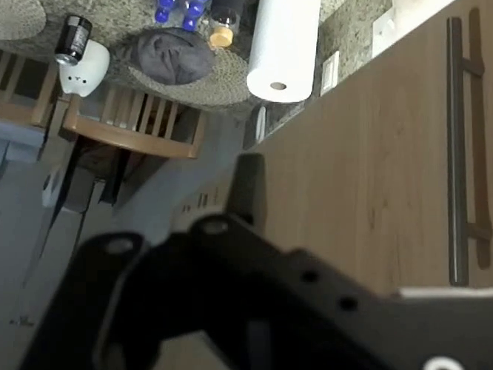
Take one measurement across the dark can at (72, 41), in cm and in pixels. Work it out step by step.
Actual size ≈ 12.9 cm
Edge pixels: (65, 64), (81, 17)
Size in pixels = √((81 − 65)² + (64 − 17)²) = 50 px
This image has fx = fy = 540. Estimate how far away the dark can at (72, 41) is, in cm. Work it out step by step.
Distance = focal length × actual size / size in pixels = 540 × 12.9 / 50 = 139.3 cm
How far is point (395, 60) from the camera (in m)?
0.533
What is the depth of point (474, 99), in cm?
41.3
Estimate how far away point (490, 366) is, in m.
0.079
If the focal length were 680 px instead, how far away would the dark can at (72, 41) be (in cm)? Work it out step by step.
Distance = focal length × actual size / size in pixels = 680 × 12.9 / 50 = 175.4 cm
